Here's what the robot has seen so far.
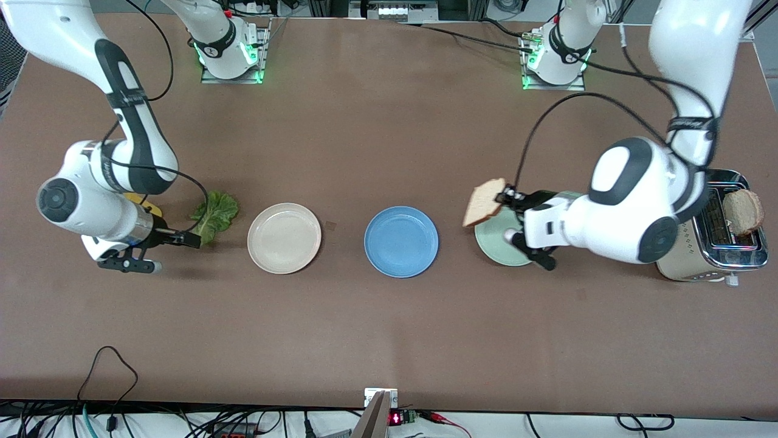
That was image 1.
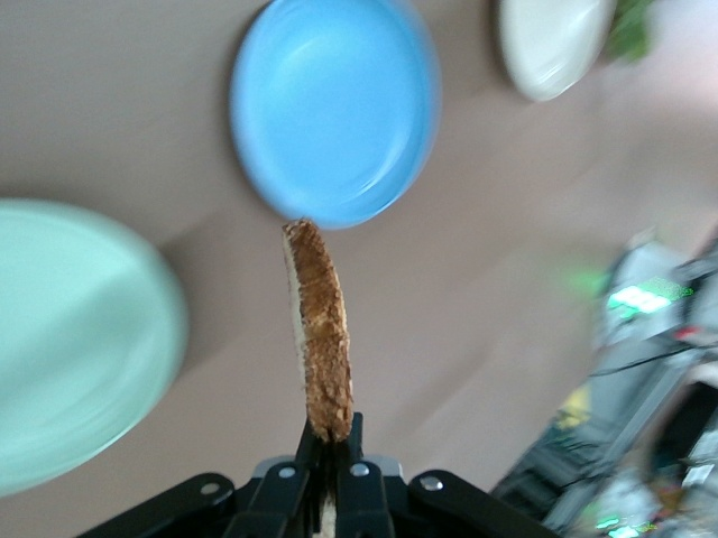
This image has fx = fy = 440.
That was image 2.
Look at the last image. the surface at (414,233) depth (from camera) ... 50.0 cm
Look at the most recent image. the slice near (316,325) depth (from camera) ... 13.7 cm
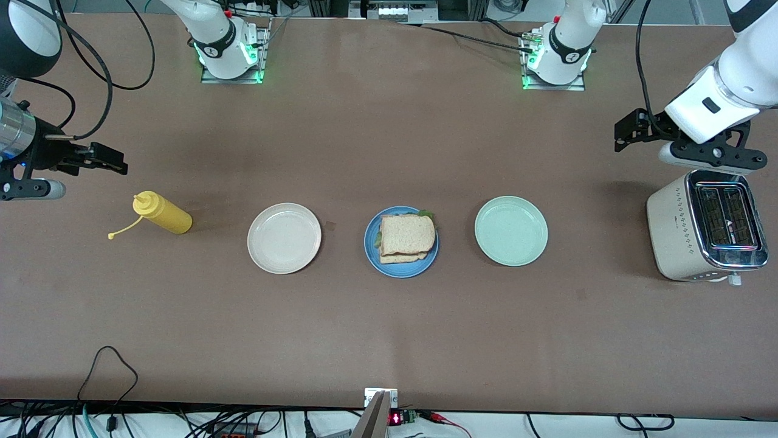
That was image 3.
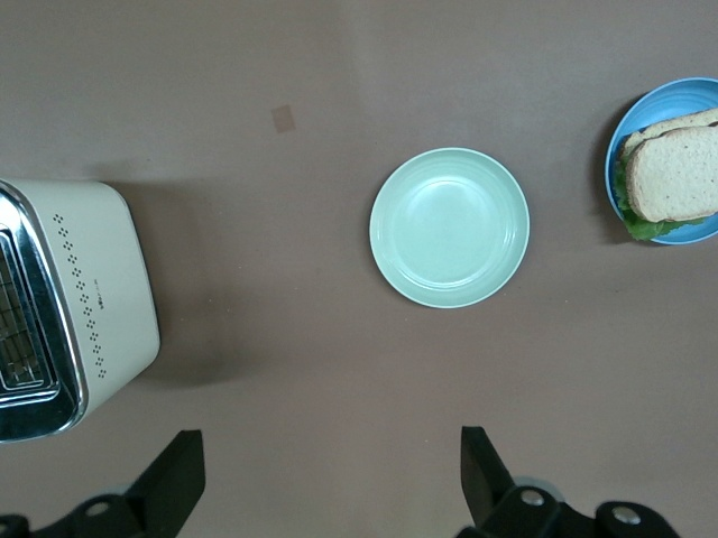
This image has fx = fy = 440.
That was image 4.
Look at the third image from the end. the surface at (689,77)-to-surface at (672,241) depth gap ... 22.6 cm
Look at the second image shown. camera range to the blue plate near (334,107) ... 38.1 cm
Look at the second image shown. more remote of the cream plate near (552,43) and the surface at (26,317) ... The cream plate near (552,43)
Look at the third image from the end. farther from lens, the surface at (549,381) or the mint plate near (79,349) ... The surface at (549,381)
